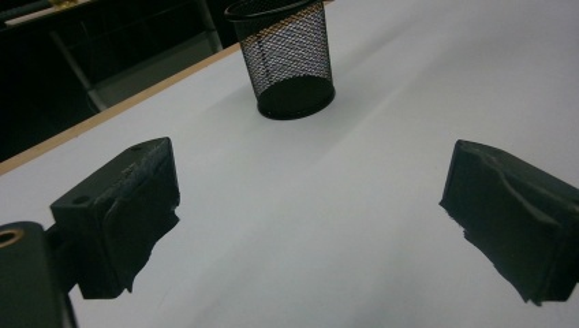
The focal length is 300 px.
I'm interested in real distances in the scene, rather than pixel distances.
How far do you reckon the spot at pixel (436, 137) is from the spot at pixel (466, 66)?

roughly 128 millimetres

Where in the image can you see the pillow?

not in this picture

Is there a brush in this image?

no

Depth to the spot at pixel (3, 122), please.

roughly 1272 millimetres

